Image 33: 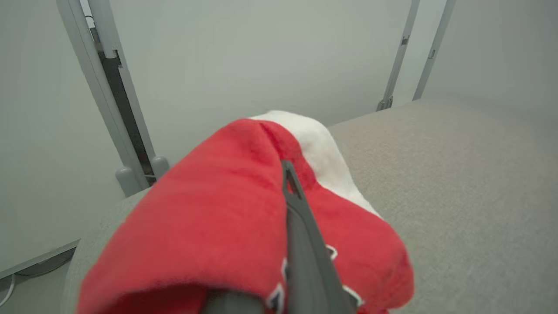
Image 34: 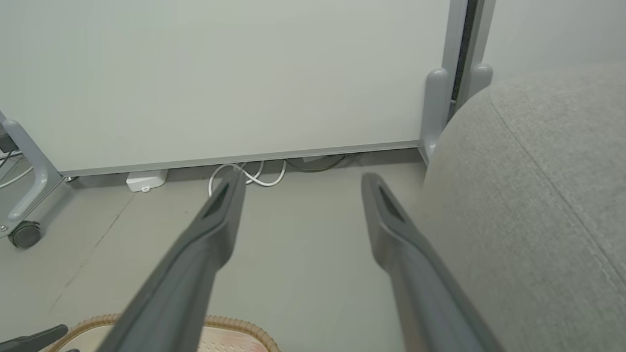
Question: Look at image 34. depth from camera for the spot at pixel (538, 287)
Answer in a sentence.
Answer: From where the picture was taken, the spot at pixel (538, 287) is about 171 millimeters away.

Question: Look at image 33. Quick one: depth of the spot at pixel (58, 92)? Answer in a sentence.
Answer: Along the camera's viewing axis, the spot at pixel (58, 92) is 371 millimeters out.

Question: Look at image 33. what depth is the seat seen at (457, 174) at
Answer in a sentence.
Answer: The image puts the seat seen at (457, 174) at a depth of 313 millimeters.

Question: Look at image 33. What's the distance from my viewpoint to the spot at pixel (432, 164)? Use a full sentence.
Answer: The camera's distance to the spot at pixel (432, 164) comes out to 334 millimeters.

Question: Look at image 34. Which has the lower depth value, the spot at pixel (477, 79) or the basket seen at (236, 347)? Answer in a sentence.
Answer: Comparing how far the spot at pixel (477, 79) and the basket seen at (236, 347) are from the camera, the nearer is the basket seen at (236, 347).

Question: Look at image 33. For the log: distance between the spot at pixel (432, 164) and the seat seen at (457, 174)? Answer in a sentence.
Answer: The spot at pixel (432, 164) and the seat seen at (457, 174) sit about 37 millimeters from each other.

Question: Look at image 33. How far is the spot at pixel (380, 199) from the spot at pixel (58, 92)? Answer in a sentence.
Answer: Taking depth into account, the spot at pixel (380, 199) and the spot at pixel (58, 92) are 571 millimeters apart.

